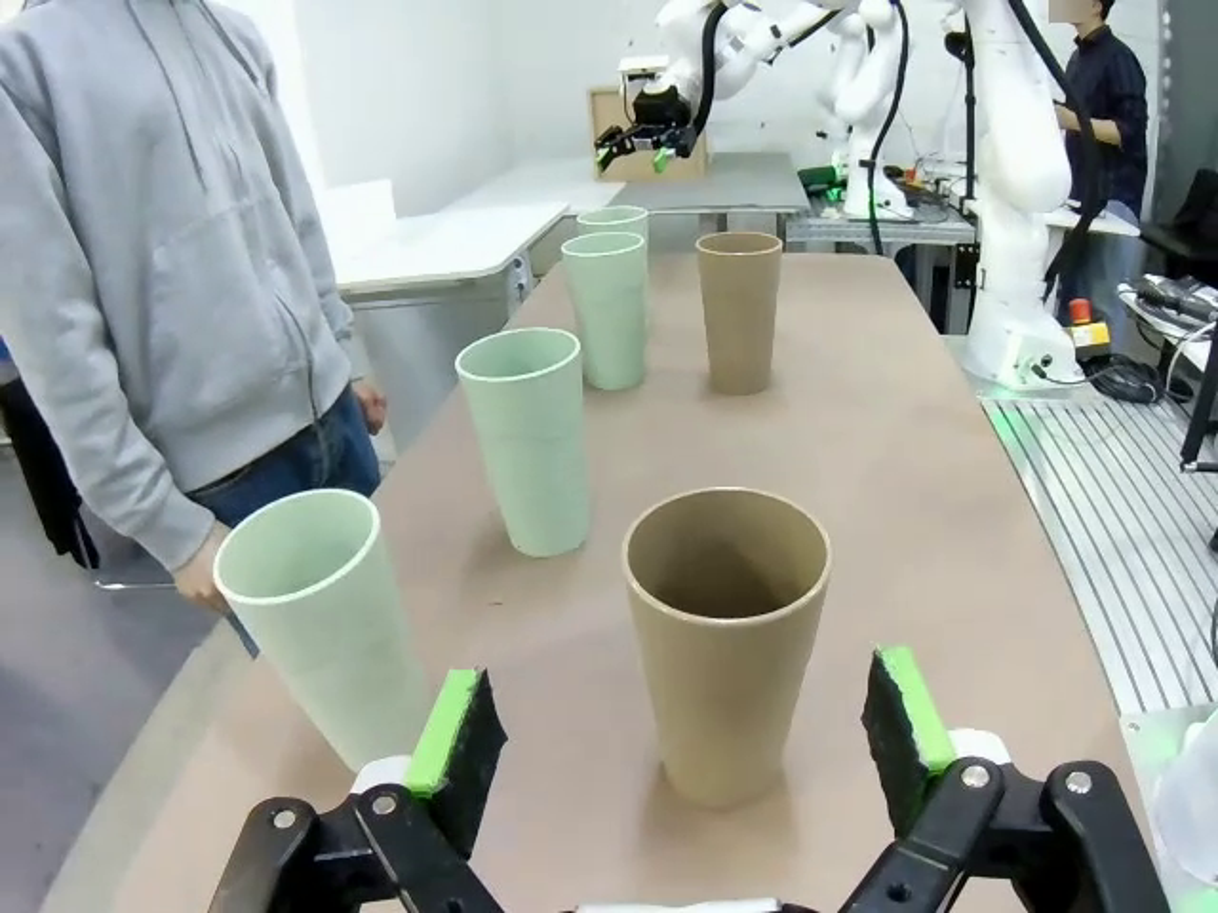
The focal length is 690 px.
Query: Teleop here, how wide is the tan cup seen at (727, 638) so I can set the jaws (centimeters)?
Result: 7.5 centimeters
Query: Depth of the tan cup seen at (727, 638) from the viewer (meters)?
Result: 0.248 meters
